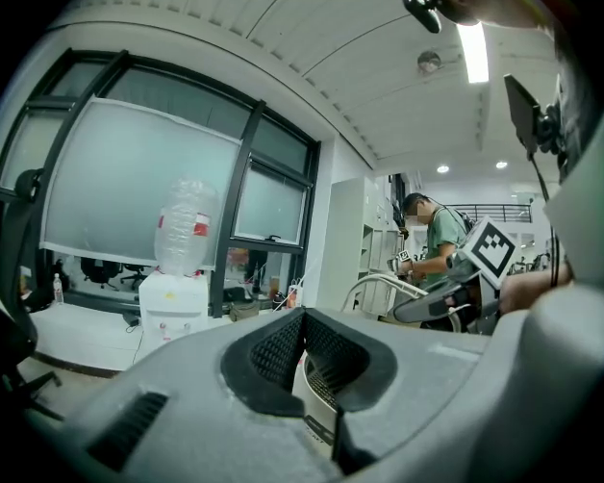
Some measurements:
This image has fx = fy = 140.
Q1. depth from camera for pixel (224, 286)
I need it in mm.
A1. 1359mm

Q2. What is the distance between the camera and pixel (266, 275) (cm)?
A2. 168cm

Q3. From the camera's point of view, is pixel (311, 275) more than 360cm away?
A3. No

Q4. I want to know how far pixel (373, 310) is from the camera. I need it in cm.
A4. 133cm

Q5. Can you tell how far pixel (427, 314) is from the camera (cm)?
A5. 15cm

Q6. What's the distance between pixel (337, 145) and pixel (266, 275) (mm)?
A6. 1948mm

